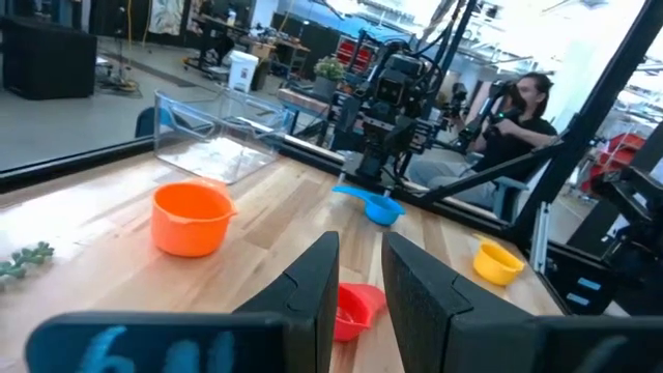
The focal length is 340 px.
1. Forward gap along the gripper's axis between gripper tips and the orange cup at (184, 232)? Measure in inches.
8.1
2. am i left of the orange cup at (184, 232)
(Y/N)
N
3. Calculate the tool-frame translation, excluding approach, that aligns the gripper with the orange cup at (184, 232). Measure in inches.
left by 6.3 / down by 4.0
